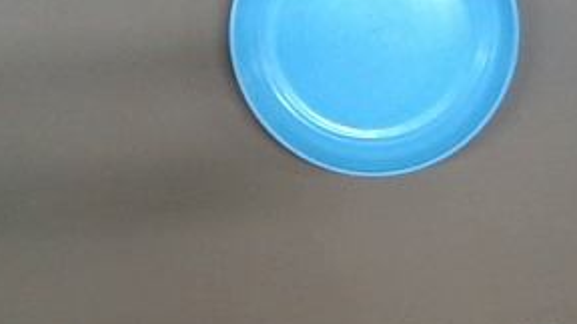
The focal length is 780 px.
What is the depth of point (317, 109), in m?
0.556
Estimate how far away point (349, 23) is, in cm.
54.8
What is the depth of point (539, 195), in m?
0.575
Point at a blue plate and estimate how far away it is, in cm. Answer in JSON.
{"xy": [373, 17], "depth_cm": 54.8}
